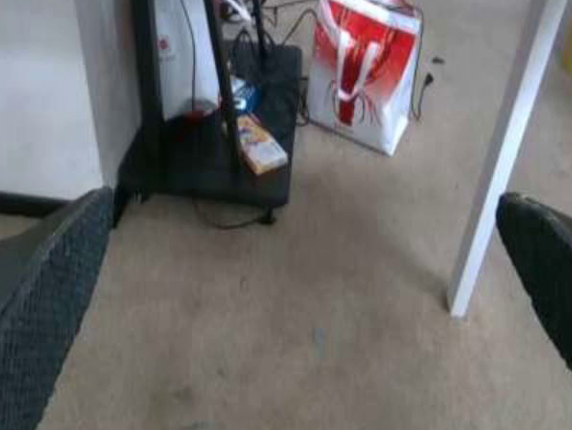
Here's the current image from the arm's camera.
Input: If I drew a straight line from the spot at pixel (x=333, y=251) to the spot at pixel (x=103, y=30), how long would it be? I need it in m.
Output: 0.640 m
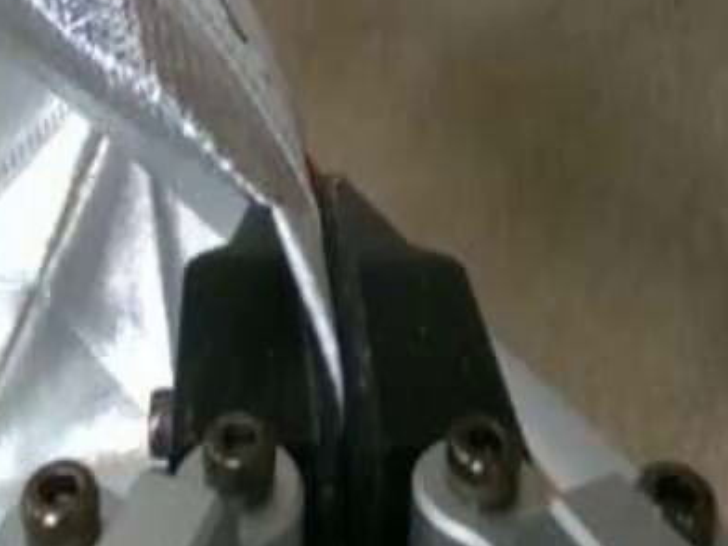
Input: If I drew a straight line from the spot at pixel (x=637, y=216) to the spot at pixel (x=493, y=34), how long would it be? I need it in m.
Output: 0.224 m
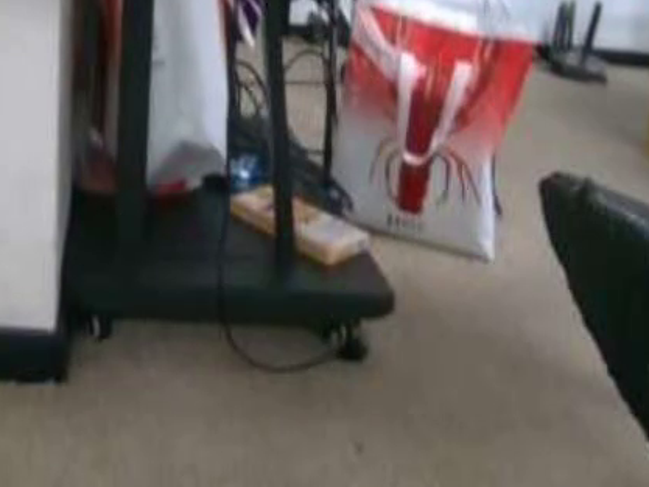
Input: If I drew a straight line from the spot at pixel (x=526, y=288) to the spot at pixel (x=414, y=395), how long would it be? I need it in m.
Output: 0.407 m
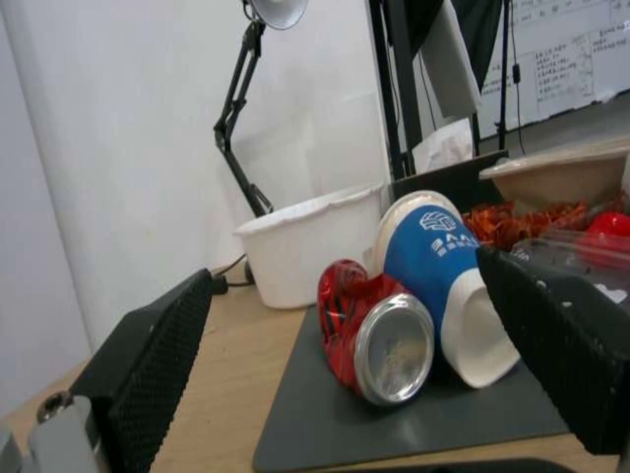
Input: If I drew a straight line from the spot at pixel (x=587, y=313) to the spot at pixel (x=258, y=304), how long would it be? I need it in m.
Output: 0.436 m
